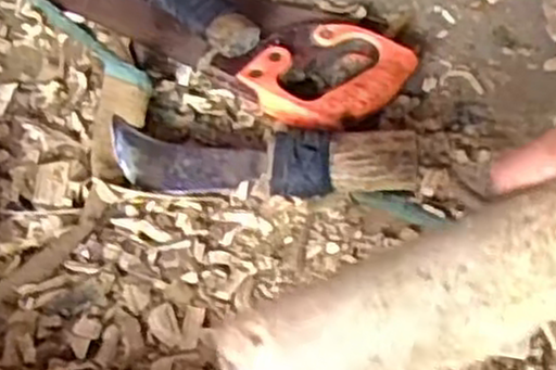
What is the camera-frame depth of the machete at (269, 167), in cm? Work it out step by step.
Edges: (115, 156), (420, 169)
True size across the line of sight ≈ 23.4 cm
Size in pixels = √((420 - 115)² + (169 - 156)²) = 305 px
Focal length ≈ 840 px
Distance from the camera = focal length · true size / size in pixels = 840 · 23.4 / 305 = 64.4 cm
